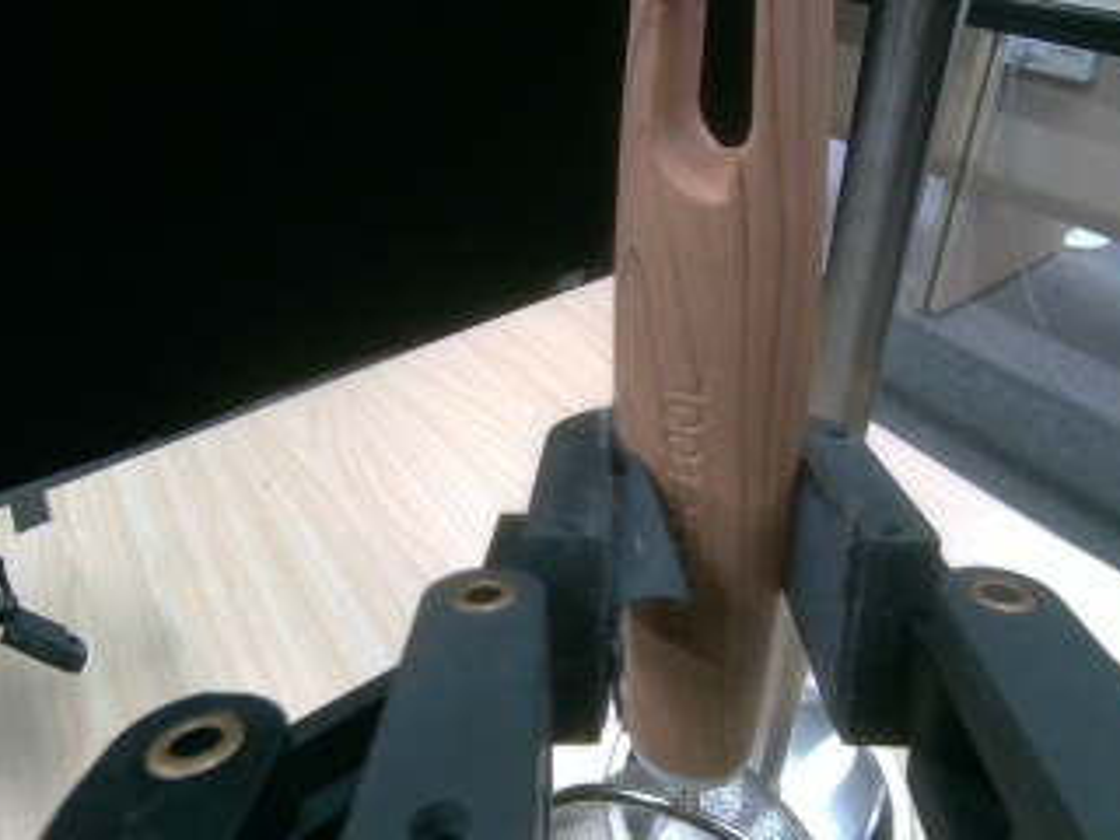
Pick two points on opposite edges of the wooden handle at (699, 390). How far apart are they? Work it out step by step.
Actual size: about 2.2 cm
Opposite edges: (617, 387), (806, 395)
Apparent size = sqrt((806 - 617)^2 + (395 - 387)^2) = 189 px
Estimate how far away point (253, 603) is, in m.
0.47
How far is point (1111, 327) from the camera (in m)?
1.90
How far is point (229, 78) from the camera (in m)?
0.74
